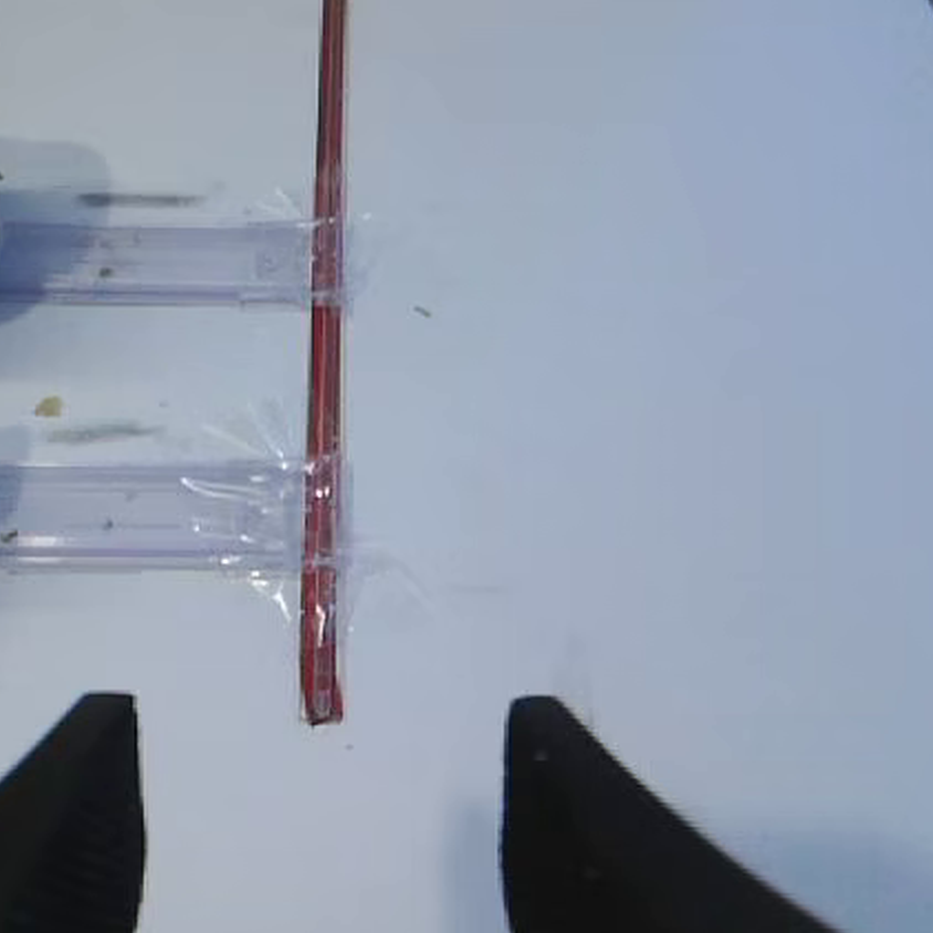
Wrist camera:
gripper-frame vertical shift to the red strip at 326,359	down by 2.9 centimeters
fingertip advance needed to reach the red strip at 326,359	25.3 centimeters
